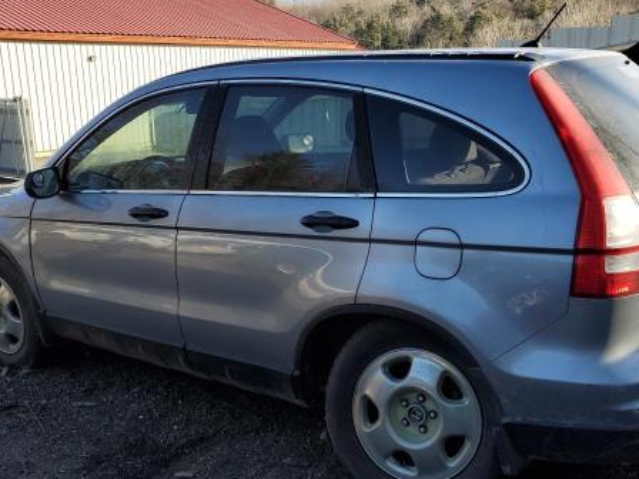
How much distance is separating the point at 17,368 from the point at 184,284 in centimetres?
183

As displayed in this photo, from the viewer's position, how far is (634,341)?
258 centimetres

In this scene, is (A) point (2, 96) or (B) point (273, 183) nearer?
(B) point (273, 183)

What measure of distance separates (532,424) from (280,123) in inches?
66.8

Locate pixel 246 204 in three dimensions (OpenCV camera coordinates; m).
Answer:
(-0.32, -0.15, 3.47)

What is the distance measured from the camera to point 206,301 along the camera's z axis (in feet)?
12.0

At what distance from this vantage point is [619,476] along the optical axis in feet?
10.7

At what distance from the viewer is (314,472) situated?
3505 millimetres

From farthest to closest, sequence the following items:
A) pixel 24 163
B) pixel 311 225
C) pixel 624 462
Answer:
1. pixel 24 163
2. pixel 311 225
3. pixel 624 462

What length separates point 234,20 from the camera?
26623mm

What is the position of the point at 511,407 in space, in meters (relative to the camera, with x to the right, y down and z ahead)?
(0.67, 0.58, 2.71)

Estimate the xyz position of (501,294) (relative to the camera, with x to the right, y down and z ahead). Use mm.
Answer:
(622, 188, 2683)

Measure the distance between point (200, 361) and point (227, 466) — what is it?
513 millimetres

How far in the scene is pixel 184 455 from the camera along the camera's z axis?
3762 mm

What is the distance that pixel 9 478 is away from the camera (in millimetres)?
3595

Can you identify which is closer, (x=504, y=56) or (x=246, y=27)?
(x=504, y=56)

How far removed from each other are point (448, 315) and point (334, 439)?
0.86m

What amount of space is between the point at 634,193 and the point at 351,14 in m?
47.0

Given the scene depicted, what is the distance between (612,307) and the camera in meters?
2.53

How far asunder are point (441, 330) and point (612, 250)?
654 mm

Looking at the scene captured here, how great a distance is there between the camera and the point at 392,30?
38257mm

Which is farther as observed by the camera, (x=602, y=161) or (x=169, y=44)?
(x=169, y=44)

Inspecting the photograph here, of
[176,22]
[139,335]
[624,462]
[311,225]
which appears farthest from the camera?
[176,22]
